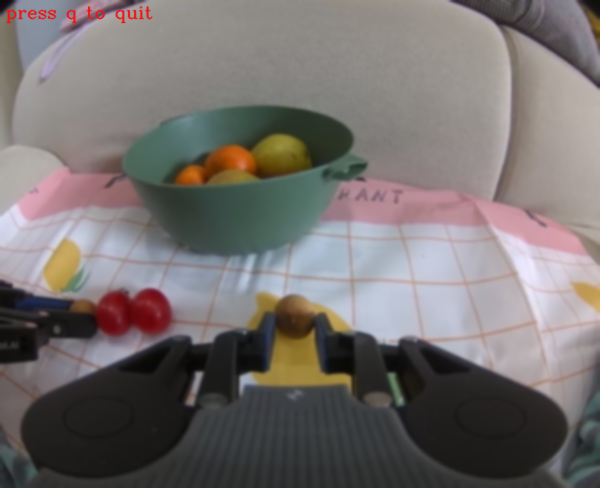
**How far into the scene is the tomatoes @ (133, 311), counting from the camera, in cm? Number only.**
16.3

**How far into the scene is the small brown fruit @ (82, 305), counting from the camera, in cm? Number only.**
15.6

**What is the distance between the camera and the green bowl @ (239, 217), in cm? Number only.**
17.0

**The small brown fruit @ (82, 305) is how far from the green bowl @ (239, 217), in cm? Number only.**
13.5

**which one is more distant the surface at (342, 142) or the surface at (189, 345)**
surface at (342, 142)

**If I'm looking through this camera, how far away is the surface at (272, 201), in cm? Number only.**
16.6

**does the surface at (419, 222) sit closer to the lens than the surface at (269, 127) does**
yes

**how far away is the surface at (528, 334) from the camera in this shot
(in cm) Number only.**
15.1

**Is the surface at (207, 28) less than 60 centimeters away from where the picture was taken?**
yes

